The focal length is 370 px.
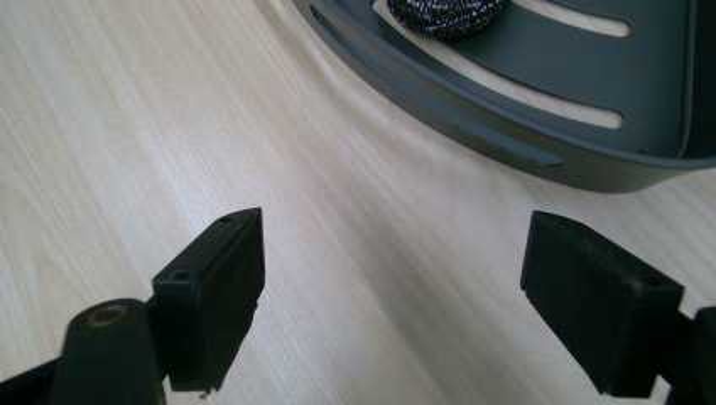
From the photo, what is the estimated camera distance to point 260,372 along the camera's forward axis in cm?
15.0

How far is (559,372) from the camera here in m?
0.14

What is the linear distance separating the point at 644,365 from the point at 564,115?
0.363 ft

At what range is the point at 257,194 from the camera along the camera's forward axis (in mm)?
160

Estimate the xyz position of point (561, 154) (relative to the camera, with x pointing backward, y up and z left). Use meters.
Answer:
(-0.119, 0.016, -0.067)

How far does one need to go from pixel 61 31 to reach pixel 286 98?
125 millimetres

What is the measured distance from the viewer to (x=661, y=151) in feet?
0.46

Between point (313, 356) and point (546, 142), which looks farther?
point (313, 356)

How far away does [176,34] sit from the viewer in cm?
17.6

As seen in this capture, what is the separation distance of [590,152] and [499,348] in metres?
0.08

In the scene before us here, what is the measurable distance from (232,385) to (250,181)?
0.281 ft

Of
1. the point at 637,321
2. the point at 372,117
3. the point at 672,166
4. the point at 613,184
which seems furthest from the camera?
the point at 372,117

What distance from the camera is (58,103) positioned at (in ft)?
0.58

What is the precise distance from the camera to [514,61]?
0.15 meters

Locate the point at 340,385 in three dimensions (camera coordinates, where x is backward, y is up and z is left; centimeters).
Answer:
(-14.6, -7.3, 0.6)

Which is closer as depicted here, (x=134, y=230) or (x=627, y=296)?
(x=627, y=296)

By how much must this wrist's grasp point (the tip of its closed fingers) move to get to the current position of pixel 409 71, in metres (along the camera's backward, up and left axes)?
(-0.008, 0.052, -0.008)

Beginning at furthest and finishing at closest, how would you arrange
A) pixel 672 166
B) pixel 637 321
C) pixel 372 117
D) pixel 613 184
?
pixel 372 117 → pixel 613 184 → pixel 672 166 → pixel 637 321

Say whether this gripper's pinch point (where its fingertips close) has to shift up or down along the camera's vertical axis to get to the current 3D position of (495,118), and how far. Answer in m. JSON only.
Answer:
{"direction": "up", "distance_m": 0.035}

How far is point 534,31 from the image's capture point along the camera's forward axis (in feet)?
0.51

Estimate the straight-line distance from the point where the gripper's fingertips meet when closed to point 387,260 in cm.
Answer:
4.1

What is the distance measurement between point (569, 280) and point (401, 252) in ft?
0.25

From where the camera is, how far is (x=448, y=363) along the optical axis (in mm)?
142

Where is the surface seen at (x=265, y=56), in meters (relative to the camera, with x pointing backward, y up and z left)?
(-0.169, 0.068, 0.042)

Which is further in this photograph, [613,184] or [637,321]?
[613,184]

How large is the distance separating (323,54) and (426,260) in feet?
0.33

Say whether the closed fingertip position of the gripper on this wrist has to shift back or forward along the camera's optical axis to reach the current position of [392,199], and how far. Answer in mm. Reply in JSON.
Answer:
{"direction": "forward", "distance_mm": 41}
